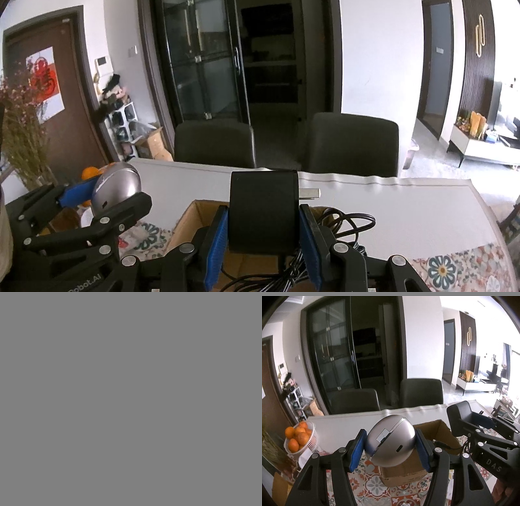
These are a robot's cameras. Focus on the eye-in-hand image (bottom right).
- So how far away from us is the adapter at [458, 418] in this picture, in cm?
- 12.2 centimeters
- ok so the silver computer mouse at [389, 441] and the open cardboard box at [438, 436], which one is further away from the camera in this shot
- The open cardboard box
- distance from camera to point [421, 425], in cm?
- 30.5 centimeters
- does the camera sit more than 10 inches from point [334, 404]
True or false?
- True
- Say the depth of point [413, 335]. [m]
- 1.049 meters
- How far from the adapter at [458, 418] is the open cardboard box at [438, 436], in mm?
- 258 millimeters
